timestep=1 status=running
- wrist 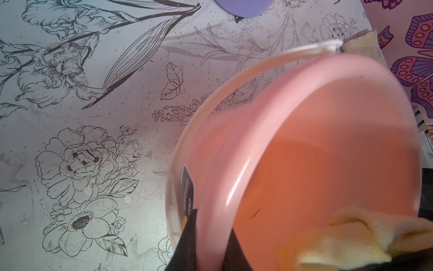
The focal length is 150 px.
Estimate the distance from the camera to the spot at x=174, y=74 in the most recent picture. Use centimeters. 27.3
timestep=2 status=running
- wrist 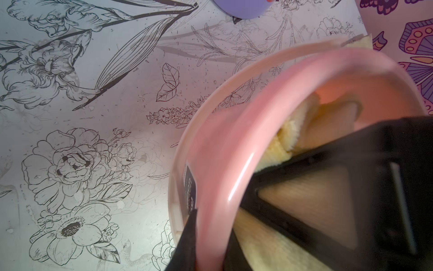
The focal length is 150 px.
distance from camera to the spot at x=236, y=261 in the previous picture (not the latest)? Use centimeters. 6.1
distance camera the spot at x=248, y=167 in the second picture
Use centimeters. 6.2
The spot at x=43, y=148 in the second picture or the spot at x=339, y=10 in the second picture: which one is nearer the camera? spot at x=43, y=148 in the second picture
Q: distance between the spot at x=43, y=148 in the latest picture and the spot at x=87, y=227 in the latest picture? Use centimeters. 12.1
